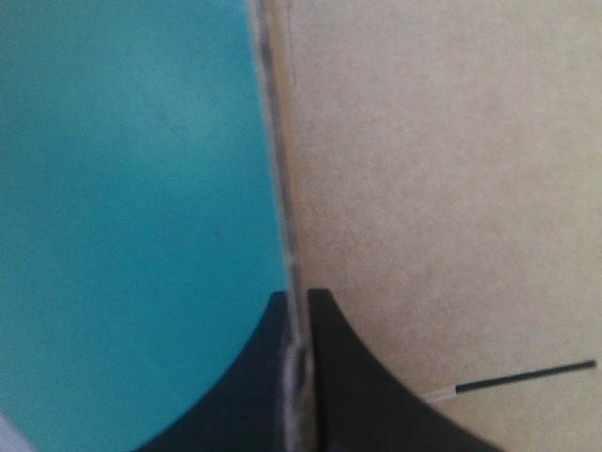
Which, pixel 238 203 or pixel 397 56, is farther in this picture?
pixel 238 203

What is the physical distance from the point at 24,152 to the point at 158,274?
5.18 inches

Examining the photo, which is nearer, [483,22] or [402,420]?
[402,420]

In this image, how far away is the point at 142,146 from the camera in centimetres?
29.6

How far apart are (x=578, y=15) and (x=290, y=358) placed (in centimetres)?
19.1

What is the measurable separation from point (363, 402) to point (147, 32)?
0.261m

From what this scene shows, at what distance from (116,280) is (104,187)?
0.067m

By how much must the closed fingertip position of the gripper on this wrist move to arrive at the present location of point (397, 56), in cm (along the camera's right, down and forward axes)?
(4.6, -10.2, 10.3)

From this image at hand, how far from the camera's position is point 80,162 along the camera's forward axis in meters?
0.318

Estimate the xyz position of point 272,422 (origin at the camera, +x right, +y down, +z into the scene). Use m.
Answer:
(-0.003, 0.030, 0.065)

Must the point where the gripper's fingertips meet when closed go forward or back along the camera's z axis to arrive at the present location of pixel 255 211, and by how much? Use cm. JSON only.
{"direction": "forward", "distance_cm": 15.6}

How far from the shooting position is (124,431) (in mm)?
371

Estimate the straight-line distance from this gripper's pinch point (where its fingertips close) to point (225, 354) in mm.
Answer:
210

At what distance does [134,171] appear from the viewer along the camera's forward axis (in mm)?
303

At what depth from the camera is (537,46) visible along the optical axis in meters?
0.202

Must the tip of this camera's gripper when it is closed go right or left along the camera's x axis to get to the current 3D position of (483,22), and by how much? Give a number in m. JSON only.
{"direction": "right", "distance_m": 0.080}

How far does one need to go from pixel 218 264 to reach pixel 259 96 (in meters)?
0.109

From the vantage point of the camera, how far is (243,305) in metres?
0.296

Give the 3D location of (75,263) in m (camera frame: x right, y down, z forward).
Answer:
(-0.162, 0.044, 0.343)

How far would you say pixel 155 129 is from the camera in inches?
11.39

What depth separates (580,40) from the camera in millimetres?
196

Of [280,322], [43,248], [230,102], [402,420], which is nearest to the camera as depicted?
[402,420]

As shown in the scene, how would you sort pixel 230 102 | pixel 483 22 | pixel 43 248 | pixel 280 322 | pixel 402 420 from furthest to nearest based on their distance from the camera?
pixel 43 248 → pixel 230 102 → pixel 483 22 → pixel 280 322 → pixel 402 420

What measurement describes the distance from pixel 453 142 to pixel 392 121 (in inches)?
1.21

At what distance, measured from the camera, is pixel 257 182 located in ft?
0.887

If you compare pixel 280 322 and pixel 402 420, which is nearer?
pixel 402 420

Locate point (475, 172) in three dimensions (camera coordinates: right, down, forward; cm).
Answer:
(8.5, -1.4, 22.2)
